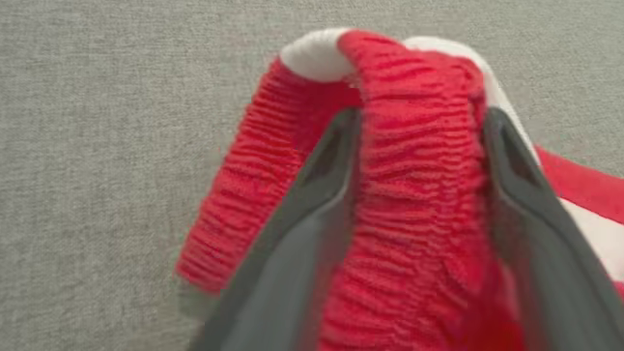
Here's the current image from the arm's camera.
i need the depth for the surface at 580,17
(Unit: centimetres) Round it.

28

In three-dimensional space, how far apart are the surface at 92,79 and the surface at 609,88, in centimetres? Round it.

25

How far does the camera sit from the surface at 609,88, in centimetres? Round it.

24

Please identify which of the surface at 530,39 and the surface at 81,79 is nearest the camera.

surface at 81,79

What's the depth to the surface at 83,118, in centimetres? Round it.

17

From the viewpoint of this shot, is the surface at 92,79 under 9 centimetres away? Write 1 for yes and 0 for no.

0

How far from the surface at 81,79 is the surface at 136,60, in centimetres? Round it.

2

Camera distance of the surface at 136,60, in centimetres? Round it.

19

